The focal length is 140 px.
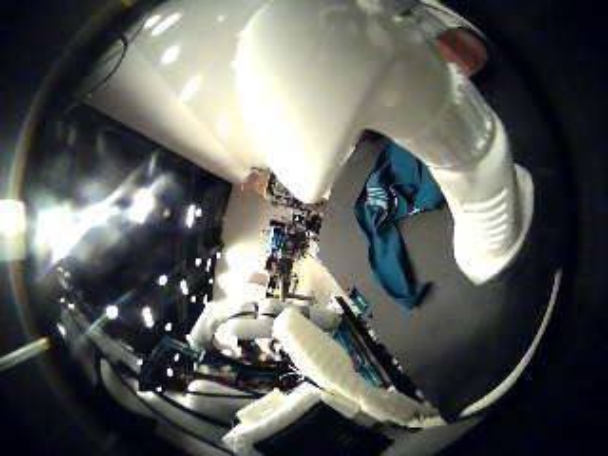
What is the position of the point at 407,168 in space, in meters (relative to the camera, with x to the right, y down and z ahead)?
(0.243, -0.132, 0.271)

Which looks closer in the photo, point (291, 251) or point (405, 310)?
point (405, 310)

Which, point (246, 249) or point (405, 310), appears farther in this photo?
point (246, 249)

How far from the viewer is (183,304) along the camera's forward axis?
11.558ft

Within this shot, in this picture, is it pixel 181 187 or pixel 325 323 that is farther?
pixel 181 187

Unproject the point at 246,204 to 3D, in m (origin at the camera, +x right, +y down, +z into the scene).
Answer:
(-2.359, -0.882, 5.765)

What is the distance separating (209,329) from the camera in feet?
1.417

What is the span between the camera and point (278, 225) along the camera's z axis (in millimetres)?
5541

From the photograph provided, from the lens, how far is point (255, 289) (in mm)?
5676

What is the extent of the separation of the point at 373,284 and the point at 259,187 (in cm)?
246.7

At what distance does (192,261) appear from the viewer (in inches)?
158.41

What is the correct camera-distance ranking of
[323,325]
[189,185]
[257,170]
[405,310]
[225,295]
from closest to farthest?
[405,310] < [323,325] < [257,170] < [189,185] < [225,295]

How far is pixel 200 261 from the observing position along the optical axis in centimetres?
441.6

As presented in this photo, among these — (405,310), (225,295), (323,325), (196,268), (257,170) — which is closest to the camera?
(405,310)

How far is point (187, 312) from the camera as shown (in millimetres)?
3683

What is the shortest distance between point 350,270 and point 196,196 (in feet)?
16.054

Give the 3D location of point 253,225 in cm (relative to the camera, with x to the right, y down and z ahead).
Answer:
(-200.5, -0.2, 575.4)

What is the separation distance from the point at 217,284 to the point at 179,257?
2.789 meters

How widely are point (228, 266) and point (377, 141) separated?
6573mm

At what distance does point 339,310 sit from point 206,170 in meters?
5.153

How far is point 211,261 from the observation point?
17.559 ft

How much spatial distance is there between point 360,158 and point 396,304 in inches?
23.26

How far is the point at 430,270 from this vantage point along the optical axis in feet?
0.612
